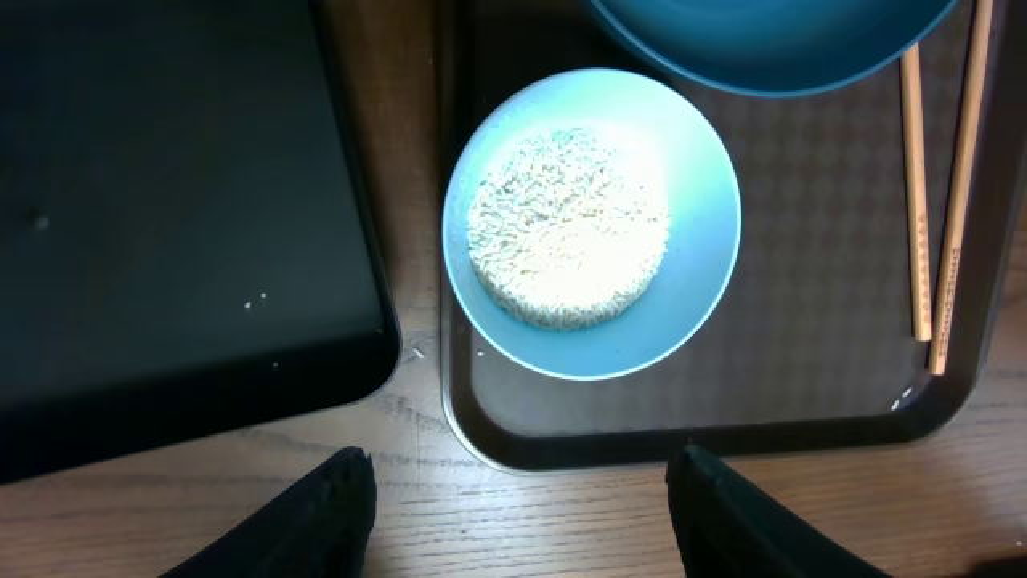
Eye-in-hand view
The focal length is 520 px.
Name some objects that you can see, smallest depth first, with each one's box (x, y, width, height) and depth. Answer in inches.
1. black tray: [0, 0, 400, 482], 8.8 in
2. light blue bowl: [443, 69, 298, 312], 9.1 in
3. dark blue bowl: [587, 0, 368, 96], 9.1 in
4. white rice: [469, 128, 199, 201], 9.2 in
5. wooden chopstick: [900, 45, 32, 297], 10.4 in
6. wooden chopstick: [928, 0, 65, 376], 10.6 in
7. black tray: [440, 0, 587, 472], 11.2 in

